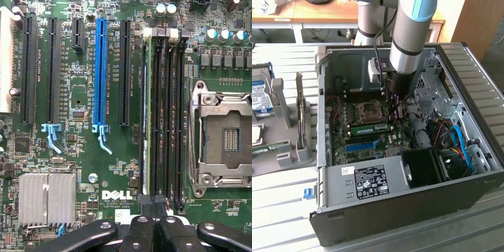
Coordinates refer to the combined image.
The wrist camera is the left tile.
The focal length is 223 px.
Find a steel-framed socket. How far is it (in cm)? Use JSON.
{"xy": [232, 136], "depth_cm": 19.9}
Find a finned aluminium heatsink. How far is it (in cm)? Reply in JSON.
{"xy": [47, 199], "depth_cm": 18.5}
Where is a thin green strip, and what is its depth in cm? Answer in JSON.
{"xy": [146, 111], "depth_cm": 19.0}
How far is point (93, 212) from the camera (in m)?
0.194
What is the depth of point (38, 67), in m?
0.194
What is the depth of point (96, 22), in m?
0.198
